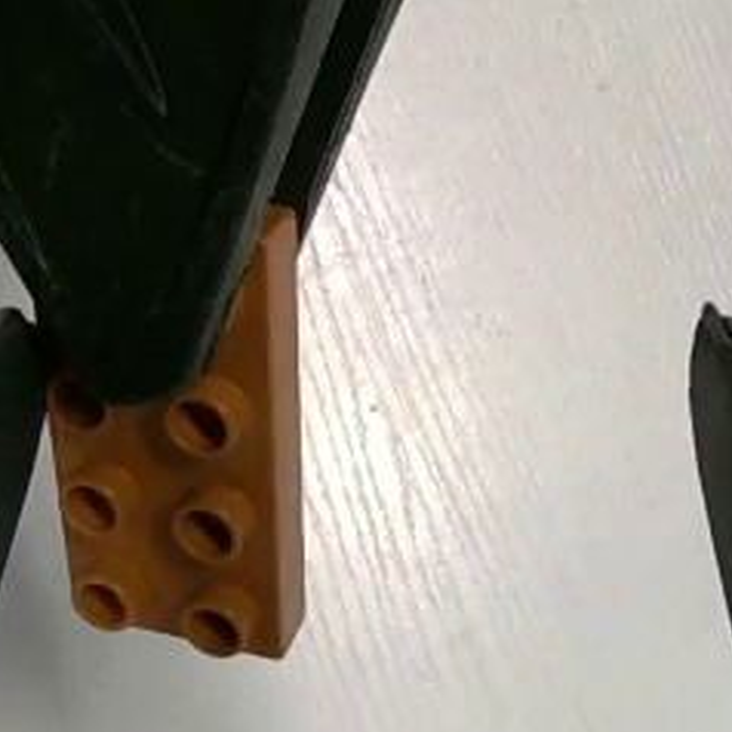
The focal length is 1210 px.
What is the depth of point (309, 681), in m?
0.285
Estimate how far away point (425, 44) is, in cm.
32.3
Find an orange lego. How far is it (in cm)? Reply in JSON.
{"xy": [179, 490], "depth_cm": 14.9}
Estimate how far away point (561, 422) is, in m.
0.316
